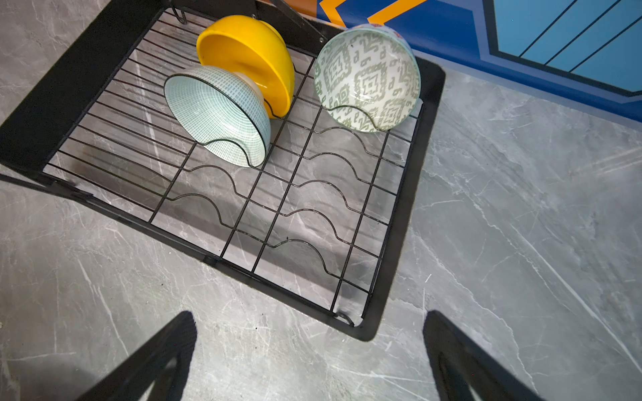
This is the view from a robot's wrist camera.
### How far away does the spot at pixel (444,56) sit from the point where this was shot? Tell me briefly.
It's roughly 0.373 meters from the lens.

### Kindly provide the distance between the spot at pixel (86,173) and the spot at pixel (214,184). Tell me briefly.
Roughly 0.164 meters.

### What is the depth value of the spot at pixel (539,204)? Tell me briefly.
Estimated at 0.291 meters.

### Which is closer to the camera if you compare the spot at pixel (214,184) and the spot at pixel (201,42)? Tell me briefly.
It's the spot at pixel (201,42).

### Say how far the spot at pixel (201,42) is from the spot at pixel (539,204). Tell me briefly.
Close to 0.441 meters.

